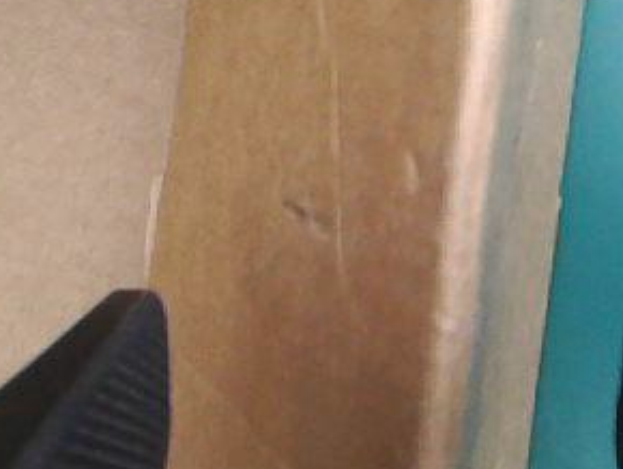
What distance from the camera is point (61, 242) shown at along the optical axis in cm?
24.4

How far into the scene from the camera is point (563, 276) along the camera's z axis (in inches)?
8.36

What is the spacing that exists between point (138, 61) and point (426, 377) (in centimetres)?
13.6

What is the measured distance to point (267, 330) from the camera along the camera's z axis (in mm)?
161

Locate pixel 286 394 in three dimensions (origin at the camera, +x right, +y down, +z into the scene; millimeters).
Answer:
(-3, 22, 152)

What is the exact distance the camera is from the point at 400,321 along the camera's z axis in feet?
0.403

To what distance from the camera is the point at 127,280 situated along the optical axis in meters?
0.240

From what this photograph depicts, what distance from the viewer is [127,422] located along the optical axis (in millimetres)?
110

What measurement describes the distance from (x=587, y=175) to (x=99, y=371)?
0.132 metres

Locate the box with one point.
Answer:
(344, 229)

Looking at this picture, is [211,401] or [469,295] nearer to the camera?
[469,295]

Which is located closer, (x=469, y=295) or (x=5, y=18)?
(x=469, y=295)

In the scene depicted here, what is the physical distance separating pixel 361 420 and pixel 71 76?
5.34 inches

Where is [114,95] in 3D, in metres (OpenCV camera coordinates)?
(-0.043, -0.031, 0.235)

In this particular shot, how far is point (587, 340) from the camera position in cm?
21.3

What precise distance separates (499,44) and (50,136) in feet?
0.501

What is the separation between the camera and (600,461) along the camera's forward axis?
215 mm
